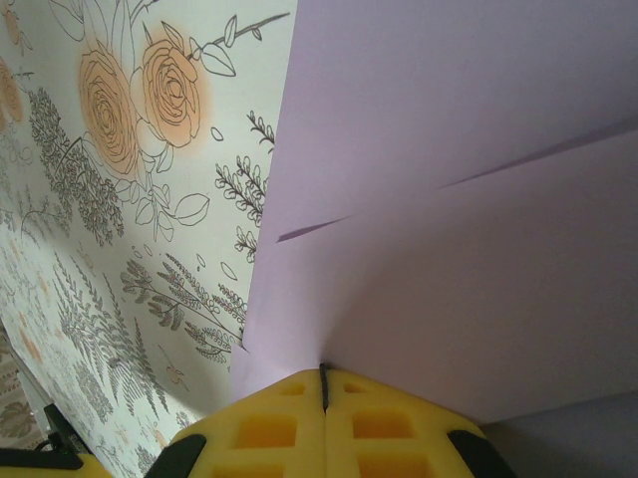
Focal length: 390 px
Input: Please compare pixel [506, 130] and pixel [394, 435] and say which is nearer to the camera.
Output: Pixel [506, 130].
Input: Camera-to-paper at [449, 198] range?
Output: 60 mm.
Input: how far is it the paper at [449, 198] to pixel [394, 435]
Output: 45 mm.
Input: I need to know which is nearer the camera, pixel [220, 288] or pixel [450, 318].
Output: Pixel [450, 318].
Input: Estimate depth: pixel [408, 157].
Output: 62 mm.
Input: How far does pixel [74, 108] sit from pixel [408, 157]?
Output: 137 mm.
Input: dist pixel [450, 318] to pixel [506, 130]?
Output: 32 mm.
